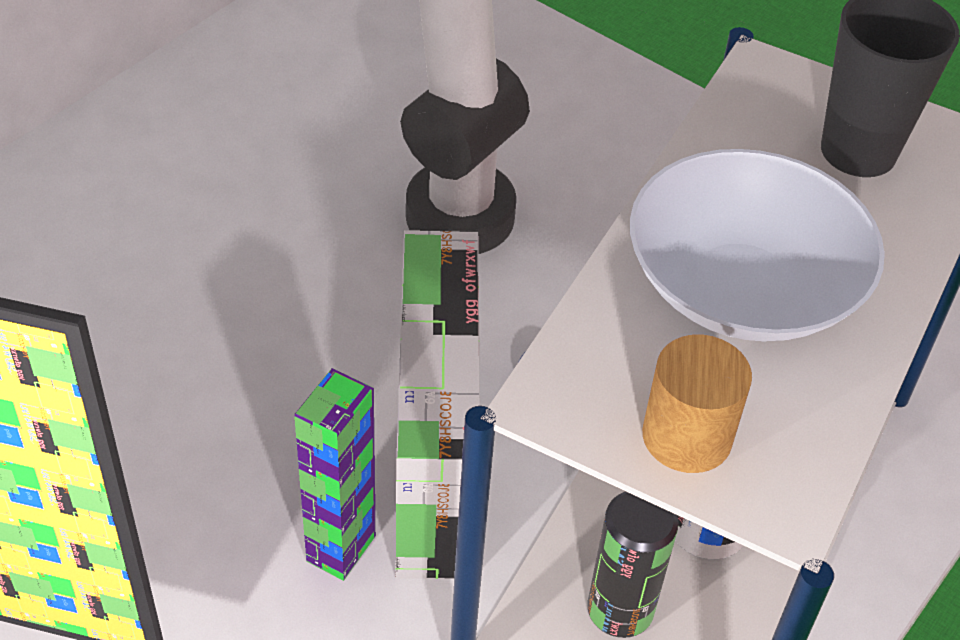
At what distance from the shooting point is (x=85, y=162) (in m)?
1.458

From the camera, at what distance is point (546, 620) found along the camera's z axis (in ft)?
3.747

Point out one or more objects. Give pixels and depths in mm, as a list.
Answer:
- bowl (756,244): 974 mm
- can (630,565): 1051 mm

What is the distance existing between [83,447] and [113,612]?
0.632 feet

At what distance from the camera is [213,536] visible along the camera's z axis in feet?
3.883

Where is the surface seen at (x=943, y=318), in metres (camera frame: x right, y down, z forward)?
(0.385, -0.001, 1.213)

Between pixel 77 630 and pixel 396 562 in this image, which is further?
pixel 396 562

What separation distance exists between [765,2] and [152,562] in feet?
7.174

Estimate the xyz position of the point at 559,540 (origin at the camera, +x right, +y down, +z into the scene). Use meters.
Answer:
(0.065, 0.180, 1.190)

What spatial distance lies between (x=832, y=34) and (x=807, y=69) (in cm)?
193.0

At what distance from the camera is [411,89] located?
5.096ft

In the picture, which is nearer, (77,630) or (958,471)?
(77,630)

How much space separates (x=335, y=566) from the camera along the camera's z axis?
115.1 centimetres

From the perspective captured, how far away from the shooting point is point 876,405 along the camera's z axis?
89.5 cm

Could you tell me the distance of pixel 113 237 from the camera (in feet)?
4.571

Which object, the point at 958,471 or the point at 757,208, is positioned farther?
the point at 958,471

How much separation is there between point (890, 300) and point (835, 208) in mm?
70

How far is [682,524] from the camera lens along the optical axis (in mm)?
1167
